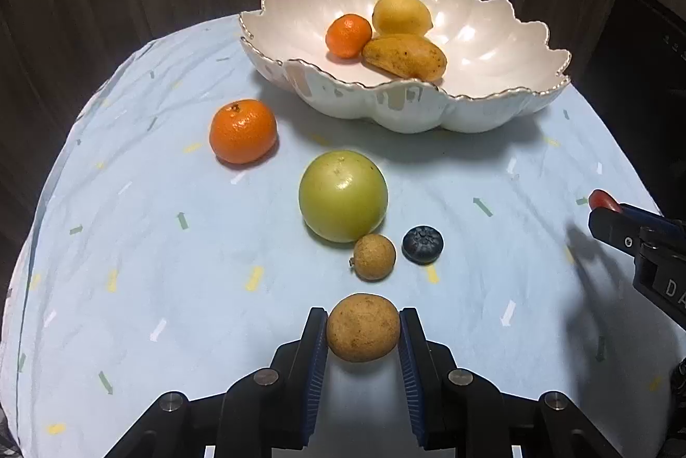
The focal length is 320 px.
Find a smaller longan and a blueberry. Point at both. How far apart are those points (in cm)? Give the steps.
Smaller longan: pixel (375, 256), depth ≈ 15.8 cm
Blueberry: pixel (421, 244), depth ≈ 16.8 cm
Offset in the image plane ≈ 2.6 cm
Depth offset = 16.8 - 15.8 = 1.0 cm
Straight-line distance = sqrt(offset in the image plane^2 + depth offset^2) = sqrt(2.6^2 + 1.0^2) = 2.8 cm
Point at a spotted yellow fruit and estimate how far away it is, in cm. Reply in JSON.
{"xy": [406, 56], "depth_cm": 23.0}
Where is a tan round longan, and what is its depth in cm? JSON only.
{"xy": [361, 334], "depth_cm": 10.3}
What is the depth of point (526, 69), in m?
0.243
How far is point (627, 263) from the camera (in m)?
0.174
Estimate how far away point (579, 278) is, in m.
0.168
